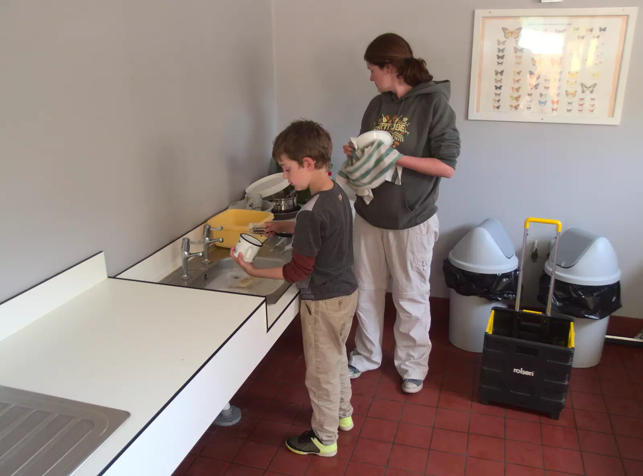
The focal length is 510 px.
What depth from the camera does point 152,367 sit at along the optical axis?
47.9 inches

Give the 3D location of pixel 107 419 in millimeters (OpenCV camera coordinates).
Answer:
(-435, 370, 1034)

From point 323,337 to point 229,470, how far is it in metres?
0.64

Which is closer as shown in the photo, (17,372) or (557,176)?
(17,372)

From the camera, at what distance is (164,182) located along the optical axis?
1955mm

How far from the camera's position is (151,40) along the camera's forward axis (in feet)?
5.91

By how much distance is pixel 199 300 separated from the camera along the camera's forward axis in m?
1.54

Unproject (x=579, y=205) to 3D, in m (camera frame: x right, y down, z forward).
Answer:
(1.32, -0.16, 2.60)

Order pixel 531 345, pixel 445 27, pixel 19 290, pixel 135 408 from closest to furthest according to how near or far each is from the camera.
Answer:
pixel 135 408 < pixel 19 290 < pixel 531 345 < pixel 445 27

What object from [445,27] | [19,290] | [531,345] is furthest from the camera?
[445,27]

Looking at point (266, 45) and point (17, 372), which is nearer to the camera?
point (17, 372)

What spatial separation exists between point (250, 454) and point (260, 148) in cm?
156

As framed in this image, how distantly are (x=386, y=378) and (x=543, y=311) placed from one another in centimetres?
99

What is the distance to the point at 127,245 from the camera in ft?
5.83

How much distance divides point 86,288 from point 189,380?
647mm

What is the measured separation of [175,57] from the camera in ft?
6.41

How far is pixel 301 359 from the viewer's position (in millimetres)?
2635

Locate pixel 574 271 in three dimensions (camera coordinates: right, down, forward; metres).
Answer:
(1.19, 0.16, 2.40)

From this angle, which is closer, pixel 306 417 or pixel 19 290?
pixel 19 290

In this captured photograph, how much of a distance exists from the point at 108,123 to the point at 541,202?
2.10m

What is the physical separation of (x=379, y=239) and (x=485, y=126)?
34.9 inches

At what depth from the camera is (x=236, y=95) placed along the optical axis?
248cm

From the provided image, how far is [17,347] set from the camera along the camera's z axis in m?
1.32
